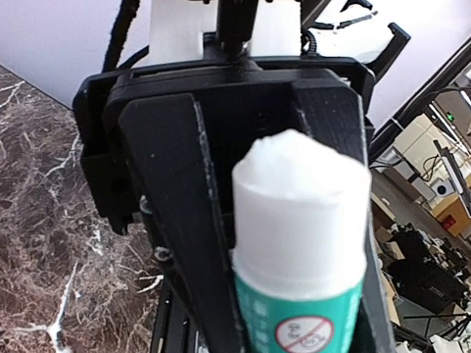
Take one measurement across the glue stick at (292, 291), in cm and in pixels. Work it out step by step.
Real size ≈ 2.1 cm
Opposite edges: (237, 291), (360, 292)
Size in the image = √((360 - 237)² + (292 - 291)²) = 123 px
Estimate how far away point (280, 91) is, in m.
0.090
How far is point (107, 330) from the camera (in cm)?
32.5
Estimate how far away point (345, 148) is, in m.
0.082
